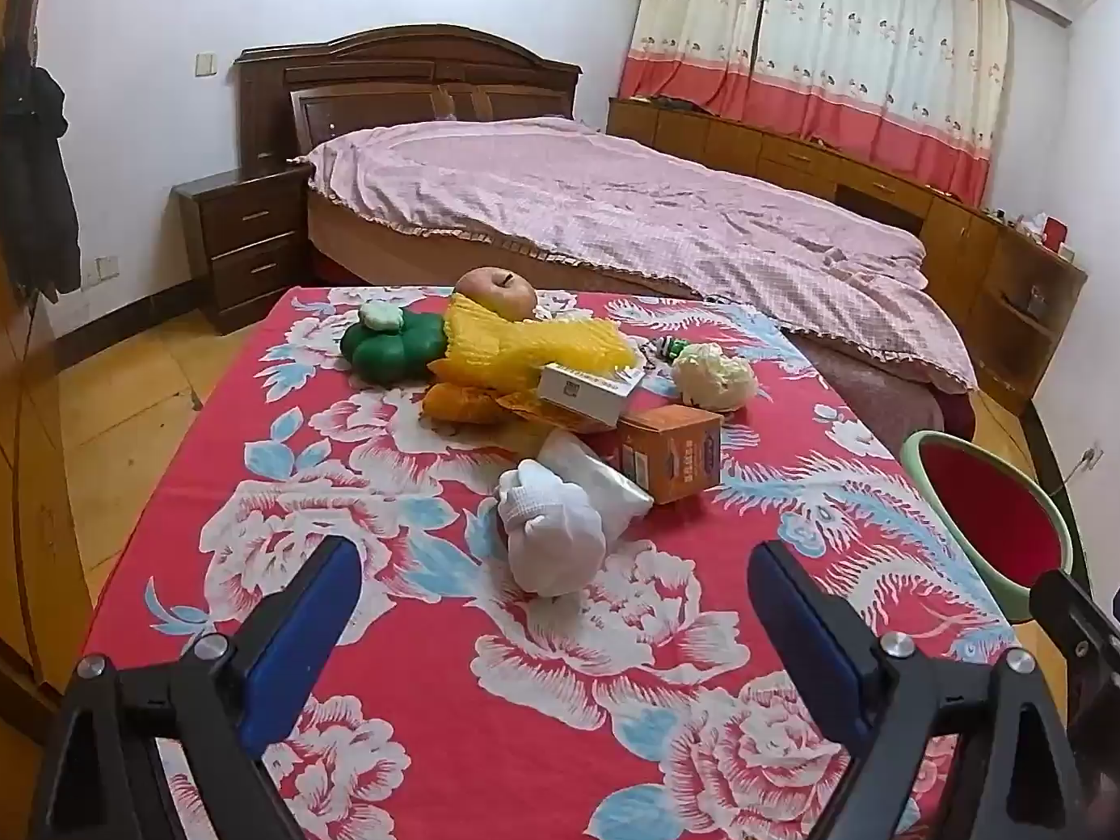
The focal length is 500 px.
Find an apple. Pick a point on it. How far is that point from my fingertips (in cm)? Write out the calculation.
Where the fingertips would meet: pixel (556, 532), depth ≈ 13.1 cm
Apple: pixel (497, 293), depth ≈ 39.3 cm
Forward = object depth - fingertip depth = 39.3 - 13.1 = 26.2 cm
Right of the fingertips ≈ -4.8 cm
Down from the fingertips ≈ -12.3 cm
Straight-line distance = √(forward² + right² + down²) = √(26.2² + (-4.8)² + (-12.3)²) = 29.3 cm
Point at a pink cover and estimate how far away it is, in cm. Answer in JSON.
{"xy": [604, 208], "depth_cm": 110.8}
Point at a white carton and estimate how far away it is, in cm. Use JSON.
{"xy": [588, 390], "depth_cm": 27.3}
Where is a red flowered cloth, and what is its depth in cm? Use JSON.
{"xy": [483, 677], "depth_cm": 19.7}
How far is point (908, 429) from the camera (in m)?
0.691
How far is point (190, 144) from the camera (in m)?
1.239
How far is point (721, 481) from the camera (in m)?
0.318
